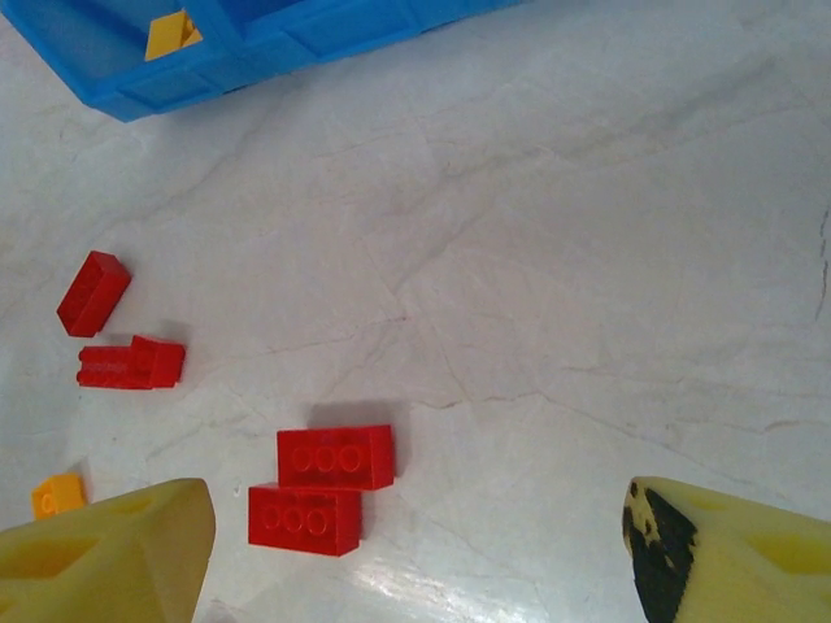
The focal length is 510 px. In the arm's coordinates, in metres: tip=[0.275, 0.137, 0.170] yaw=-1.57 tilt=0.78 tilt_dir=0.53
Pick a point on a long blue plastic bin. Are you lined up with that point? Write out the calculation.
Long blue plastic bin: pixel (91, 39)
Going straight down, the gripper lands at: (574, 449)
Error right in the image ≈ -0.304 m
Error up in the image ≈ 0.285 m
Image right, in the arm's axes = (cos(yaw), sin(yaw)) = (cos(-1.57), sin(-1.57)) = (0.001, -1.000)
Image up, in the arm's axes = (-sin(yaw), cos(yaw)) = (1.000, 0.001)
Move = error right × image right + error up × image up = -0.304 × (0.001, -1.000) + 0.285 × (1.000, 0.001) = (0.285, 0.304) m
New position = tip + move = (0.275, 0.137) + (0.285, 0.304) = (0.560, 0.441) m
Length of the move = √(0.285² + 0.304²) = 0.417 m
Lined up (within 0.02 m)? 0.417 ≥ 0.02, so no
